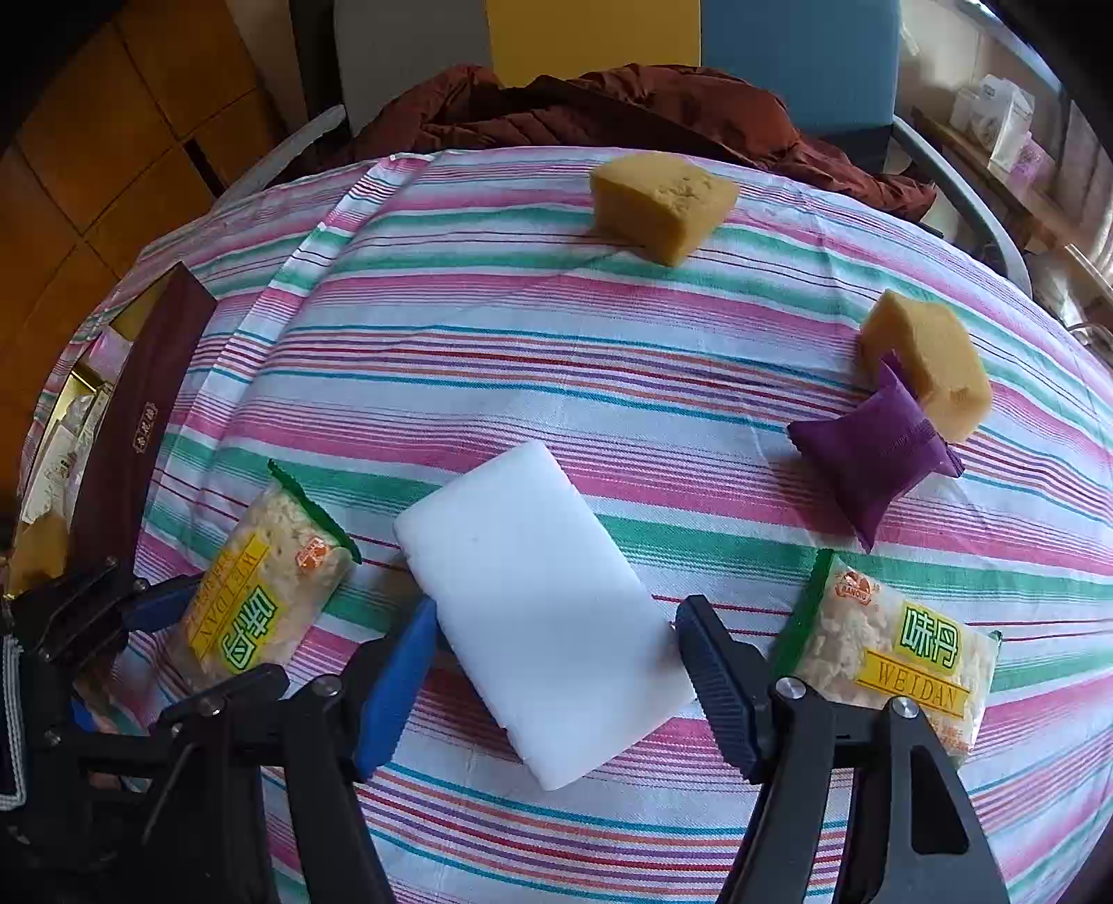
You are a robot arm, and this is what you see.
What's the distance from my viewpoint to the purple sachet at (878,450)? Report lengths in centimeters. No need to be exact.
The depth is 12 cm.
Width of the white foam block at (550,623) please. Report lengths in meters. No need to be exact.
It measures about 0.06 m.
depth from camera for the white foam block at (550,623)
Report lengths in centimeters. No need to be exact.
Roughly 11 cm.
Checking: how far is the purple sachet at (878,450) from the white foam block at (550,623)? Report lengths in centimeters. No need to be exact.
Around 13 cm.
